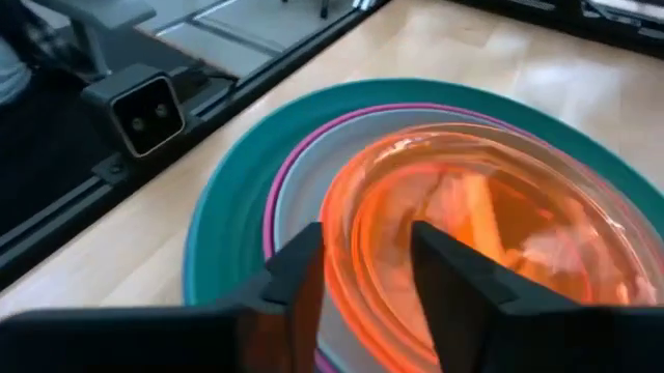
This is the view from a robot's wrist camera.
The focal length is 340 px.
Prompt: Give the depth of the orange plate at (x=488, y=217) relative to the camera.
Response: ~7.1 inches

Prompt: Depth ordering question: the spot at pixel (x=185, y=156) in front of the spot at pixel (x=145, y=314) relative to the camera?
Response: nope

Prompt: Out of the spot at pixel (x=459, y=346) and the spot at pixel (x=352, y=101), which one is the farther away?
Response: the spot at pixel (x=352, y=101)

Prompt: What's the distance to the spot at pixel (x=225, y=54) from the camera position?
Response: ~75.3 inches

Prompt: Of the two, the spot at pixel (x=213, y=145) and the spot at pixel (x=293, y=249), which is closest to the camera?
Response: the spot at pixel (x=293, y=249)

